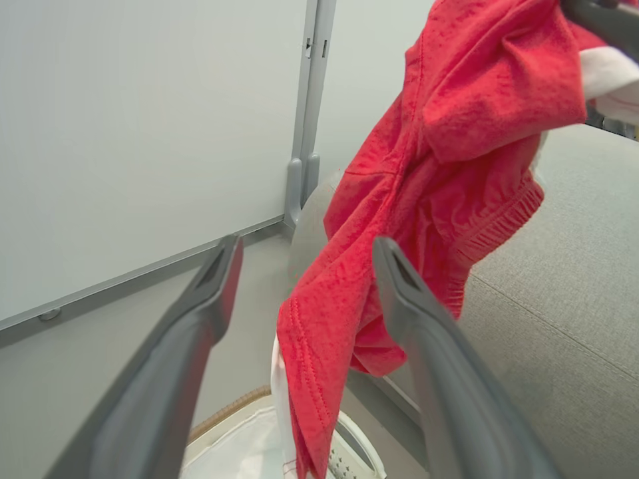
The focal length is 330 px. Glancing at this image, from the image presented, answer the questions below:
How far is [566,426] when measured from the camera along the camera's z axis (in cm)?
33.4

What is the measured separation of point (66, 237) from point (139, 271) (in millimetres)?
166

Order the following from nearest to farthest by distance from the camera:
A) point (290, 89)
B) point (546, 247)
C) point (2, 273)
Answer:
1. point (546, 247)
2. point (2, 273)
3. point (290, 89)

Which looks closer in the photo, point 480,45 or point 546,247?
point 480,45

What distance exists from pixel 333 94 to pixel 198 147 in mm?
368

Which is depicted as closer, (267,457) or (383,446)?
(267,457)

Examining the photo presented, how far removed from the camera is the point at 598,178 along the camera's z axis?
1.938ft

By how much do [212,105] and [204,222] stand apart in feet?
0.835

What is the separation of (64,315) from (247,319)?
0.366m

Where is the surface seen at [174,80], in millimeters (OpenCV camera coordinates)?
(-239, -264, 508)

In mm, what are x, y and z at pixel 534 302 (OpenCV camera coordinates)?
(231, 67, 362)

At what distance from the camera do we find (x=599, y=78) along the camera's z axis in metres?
0.130

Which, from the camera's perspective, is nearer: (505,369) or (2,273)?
(505,369)

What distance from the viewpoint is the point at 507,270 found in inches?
15.17

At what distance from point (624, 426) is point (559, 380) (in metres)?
0.062

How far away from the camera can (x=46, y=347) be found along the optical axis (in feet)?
1.812

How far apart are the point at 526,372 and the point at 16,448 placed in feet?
2.239

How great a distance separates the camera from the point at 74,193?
48.7cm

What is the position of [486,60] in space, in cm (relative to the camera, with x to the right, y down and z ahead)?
(7.6, -8.2, 14.7)

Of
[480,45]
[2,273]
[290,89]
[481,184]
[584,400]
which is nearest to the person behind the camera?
[480,45]

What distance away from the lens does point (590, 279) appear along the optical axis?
0.371 meters

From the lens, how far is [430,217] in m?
0.177

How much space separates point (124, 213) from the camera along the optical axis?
0.565 meters
